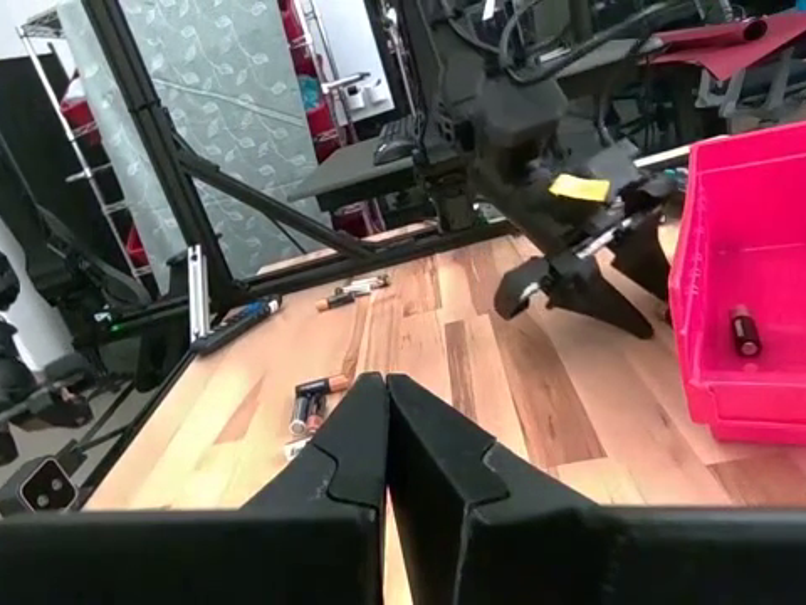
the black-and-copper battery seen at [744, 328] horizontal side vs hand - right
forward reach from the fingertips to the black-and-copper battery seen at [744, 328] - 24.2 cm
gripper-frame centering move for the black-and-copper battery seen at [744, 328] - 26.4 cm right; 9.0 cm down
